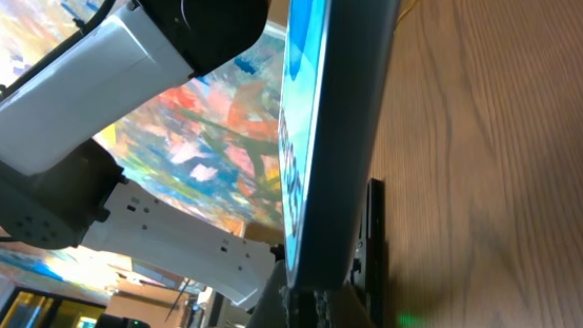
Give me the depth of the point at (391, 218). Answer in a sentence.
The z-distance from the camera to the point at (391, 218) is 19.6 inches.
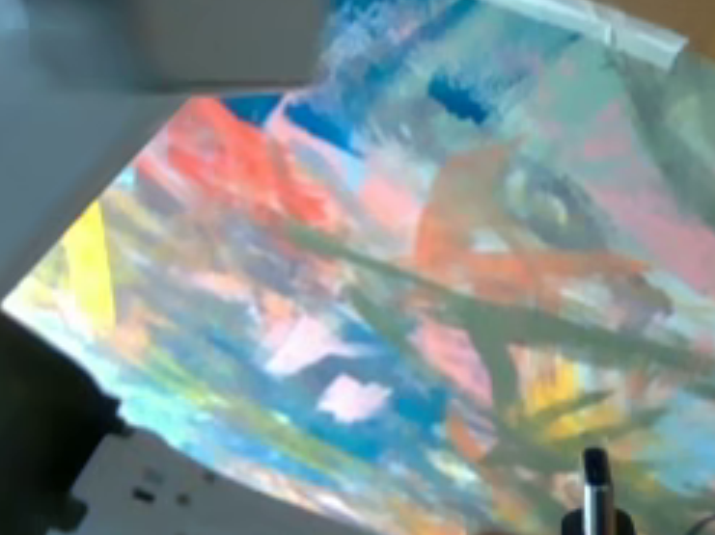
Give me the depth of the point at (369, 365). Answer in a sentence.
The z-distance from the camera to the point at (369, 365) is 52.2 inches.
